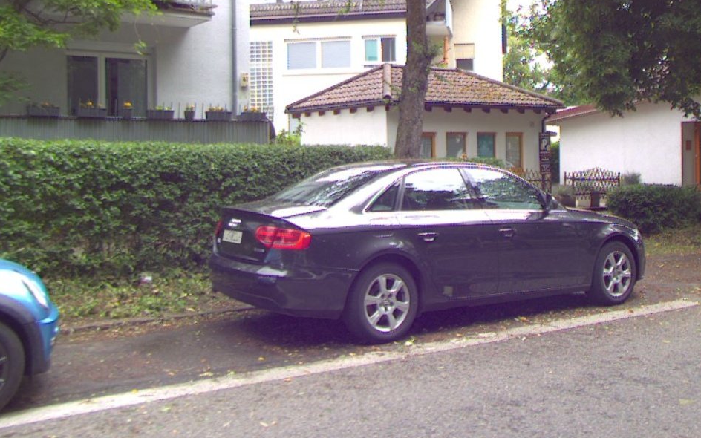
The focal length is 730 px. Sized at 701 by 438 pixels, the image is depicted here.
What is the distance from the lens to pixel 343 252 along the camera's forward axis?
568 centimetres

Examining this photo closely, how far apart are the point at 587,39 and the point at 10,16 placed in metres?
9.86

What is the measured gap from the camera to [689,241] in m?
11.8

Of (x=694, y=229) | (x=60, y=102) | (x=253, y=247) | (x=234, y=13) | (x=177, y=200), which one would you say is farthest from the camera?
(x=234, y=13)

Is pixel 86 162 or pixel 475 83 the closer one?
pixel 86 162

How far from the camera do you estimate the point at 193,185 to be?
7791mm

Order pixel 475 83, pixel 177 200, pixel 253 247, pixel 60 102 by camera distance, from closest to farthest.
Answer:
pixel 253 247 < pixel 177 200 < pixel 60 102 < pixel 475 83

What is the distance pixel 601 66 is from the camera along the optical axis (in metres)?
12.6

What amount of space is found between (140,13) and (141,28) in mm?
406

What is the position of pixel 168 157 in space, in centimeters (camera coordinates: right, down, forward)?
(-186, -61, 752)

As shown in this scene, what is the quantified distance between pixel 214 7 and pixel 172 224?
8.98 m

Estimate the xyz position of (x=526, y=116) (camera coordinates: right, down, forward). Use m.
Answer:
(5.22, -2.93, 21.41)

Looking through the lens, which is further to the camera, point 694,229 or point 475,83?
point 475,83

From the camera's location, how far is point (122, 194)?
7434mm

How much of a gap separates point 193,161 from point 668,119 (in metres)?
21.4

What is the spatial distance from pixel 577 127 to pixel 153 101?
762 inches

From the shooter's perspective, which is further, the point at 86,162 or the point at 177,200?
the point at 177,200

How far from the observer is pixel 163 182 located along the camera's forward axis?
24.7 ft

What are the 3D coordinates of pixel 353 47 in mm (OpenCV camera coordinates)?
(116, -6611, 28755)

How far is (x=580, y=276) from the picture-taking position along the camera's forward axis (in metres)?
7.17

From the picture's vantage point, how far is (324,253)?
560 cm

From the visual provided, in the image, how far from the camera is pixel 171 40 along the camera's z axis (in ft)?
49.1

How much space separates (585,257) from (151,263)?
440cm
